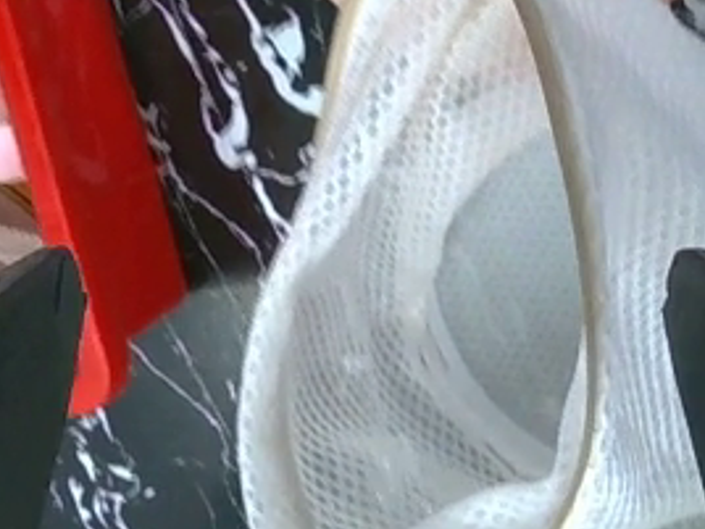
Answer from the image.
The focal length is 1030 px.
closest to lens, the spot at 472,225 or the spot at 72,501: spot at 472,225
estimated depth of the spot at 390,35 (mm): 283
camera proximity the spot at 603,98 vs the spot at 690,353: spot at 690,353
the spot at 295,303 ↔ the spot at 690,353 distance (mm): 182
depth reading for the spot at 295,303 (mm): 310
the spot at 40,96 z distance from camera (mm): 353
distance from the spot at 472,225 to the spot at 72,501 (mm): 267
